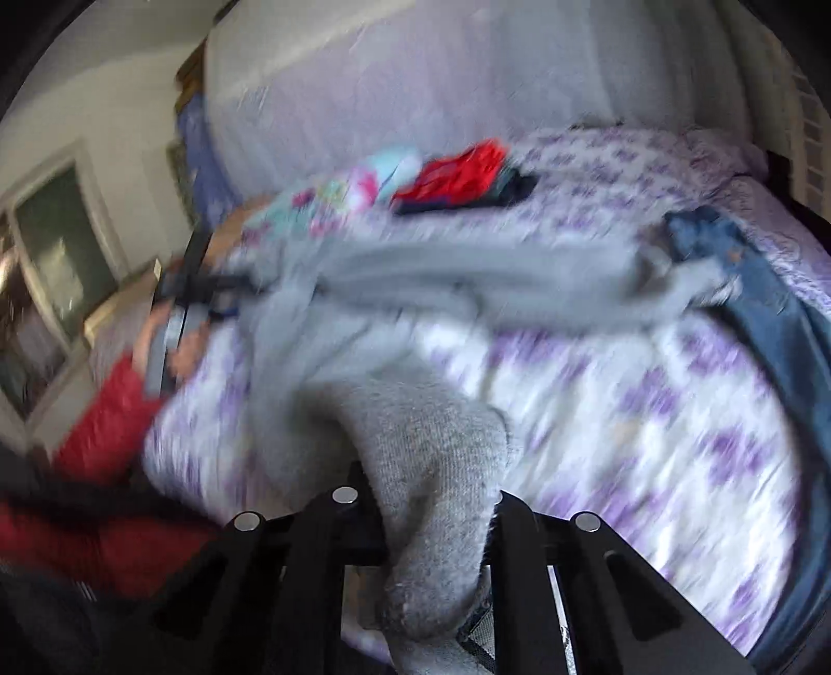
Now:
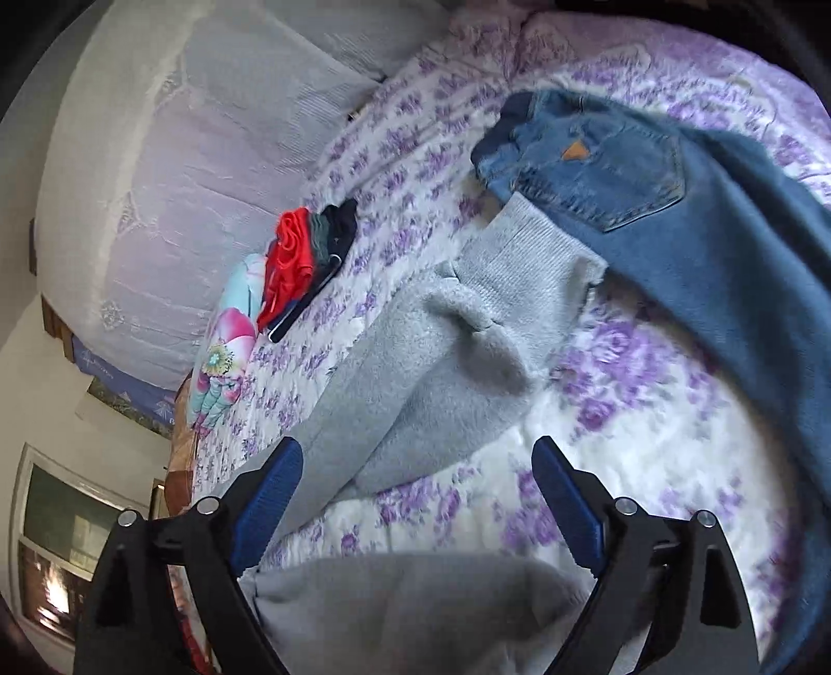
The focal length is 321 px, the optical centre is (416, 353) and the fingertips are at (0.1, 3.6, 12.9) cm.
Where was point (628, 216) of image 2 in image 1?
[748, 299]
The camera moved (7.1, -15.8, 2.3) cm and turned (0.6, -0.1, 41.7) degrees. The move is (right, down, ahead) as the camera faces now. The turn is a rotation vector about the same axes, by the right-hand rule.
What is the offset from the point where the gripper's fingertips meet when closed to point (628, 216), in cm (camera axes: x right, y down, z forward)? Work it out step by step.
Same point in image 1: (748, 299)
Lens distortion: too large to triangulate
Depth ≈ 14.6 cm
Right of the camera ≈ 12.5 cm
Down from the camera ≈ -8.1 cm
Offset = (right, down, depth) - fingertips = (12.5, -8.1, 14.6) - (0.1, 3.6, 12.9) = (12.4, -11.7, 1.7) cm
Would closing now pinch that exact spot? no
